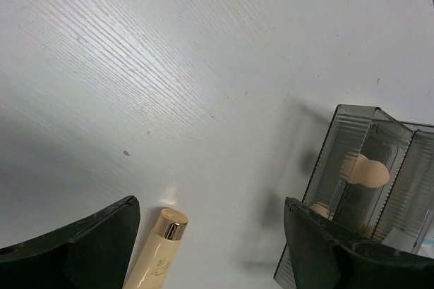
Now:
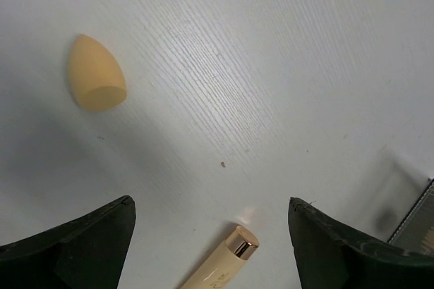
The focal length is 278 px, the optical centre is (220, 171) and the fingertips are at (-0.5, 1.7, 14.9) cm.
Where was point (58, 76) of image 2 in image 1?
out of view
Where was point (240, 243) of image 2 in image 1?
[167, 227]
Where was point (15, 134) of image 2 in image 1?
out of view
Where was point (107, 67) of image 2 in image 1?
out of view
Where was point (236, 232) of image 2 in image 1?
[162, 217]
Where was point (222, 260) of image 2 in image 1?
[156, 248]
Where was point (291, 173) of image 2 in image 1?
[202, 142]
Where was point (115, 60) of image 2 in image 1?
out of view
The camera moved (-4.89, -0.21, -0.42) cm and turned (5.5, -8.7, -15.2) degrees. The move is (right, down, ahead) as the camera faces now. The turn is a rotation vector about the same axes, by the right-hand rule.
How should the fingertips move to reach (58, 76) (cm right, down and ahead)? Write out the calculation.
Same point in image 1: out of view, so can't triangulate
Depth by eye ≈ 22.3 cm
Right of the camera ≈ -13.2 cm
Down from the camera ≈ -7.8 cm
Offset = (right, down, depth) - fingertips = (-13.2, -7.8, 22.3) - (-0.5, 1.7, 14.9) = (-12.7, -9.5, 7.4) cm
Between the fingers? no
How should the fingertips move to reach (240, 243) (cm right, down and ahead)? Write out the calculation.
Same point in image 1: (167, 227)
Lens distortion: small
Without the rotation = (167, 227) rotated by (-5.5, 8.7, 15.2) degrees = (192, 243)
Parallax in x = 192 - 240 = -48 px
Pixels from centre = 192 - 220 = -28 px
Depth = (focal length * move right - pixels from centre * move ahead) / parallax = (278 * (-4.89) - (-28) * (-0.42)) / (-48) = (-1359.42 - 11.76) / (-48) = -1371.18 / (-48) = 28.6 cm
Right of the camera = (x - centre x) * depth / focal length = (240 - 220) * 28.6 / 278 = 2.1 cm
Down from the camera = (y - centre y) * depth / focal length = (243 - 171) * 28.6 / 278 = 7.4 cm
Offset = (right, down, depth) - fingertips = (2.1, 7.4, 28.6) - (-0.5, 1.7, 14.9) = (2.6, 5.7, 13.7) cm
Between the fingers? no
